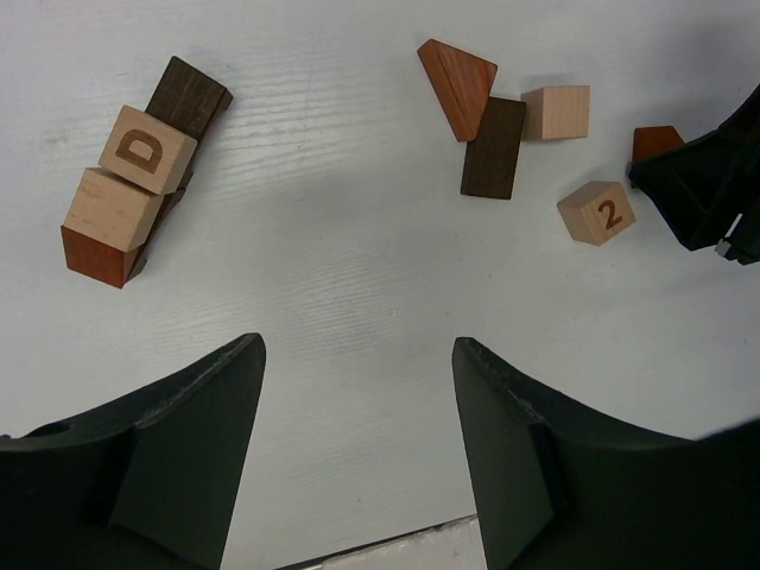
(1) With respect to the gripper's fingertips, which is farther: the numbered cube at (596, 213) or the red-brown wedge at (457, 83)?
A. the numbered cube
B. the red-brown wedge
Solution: A. the numbered cube
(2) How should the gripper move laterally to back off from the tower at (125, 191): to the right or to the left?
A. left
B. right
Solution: B. right
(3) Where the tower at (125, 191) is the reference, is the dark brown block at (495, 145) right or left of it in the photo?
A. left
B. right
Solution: B. right
